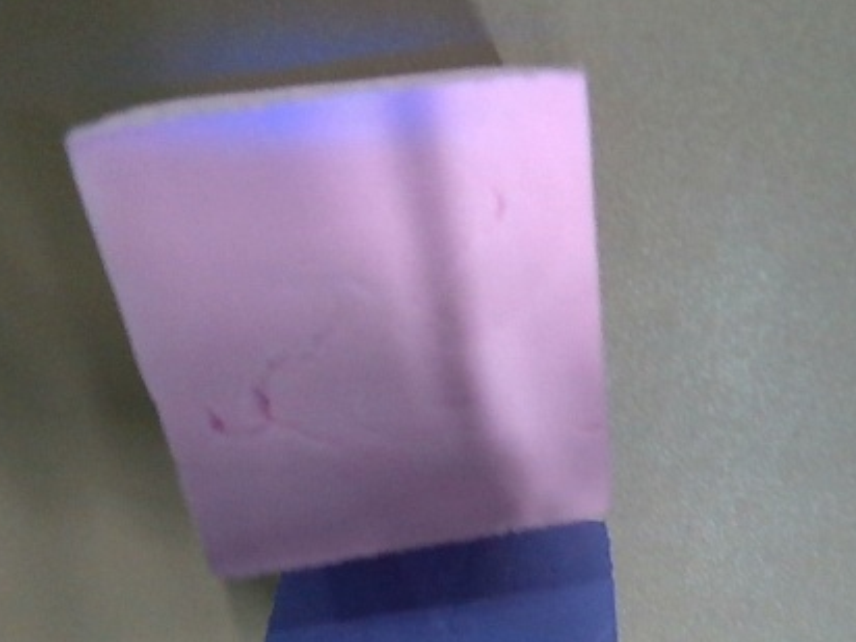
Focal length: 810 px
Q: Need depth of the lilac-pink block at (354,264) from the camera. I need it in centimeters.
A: approximately 10.1 cm
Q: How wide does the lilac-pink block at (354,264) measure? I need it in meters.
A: approximately 0.060 m
